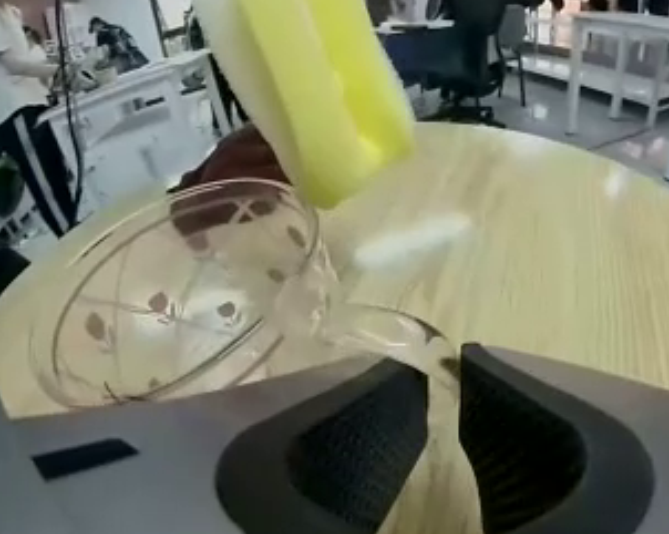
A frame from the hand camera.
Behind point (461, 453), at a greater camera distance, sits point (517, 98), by 2.075 m.
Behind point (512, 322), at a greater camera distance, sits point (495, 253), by 0.037 m.
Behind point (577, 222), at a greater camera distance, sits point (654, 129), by 1.195 m.
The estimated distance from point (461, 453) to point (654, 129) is 2.511 m.
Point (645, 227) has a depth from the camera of 0.162 m.
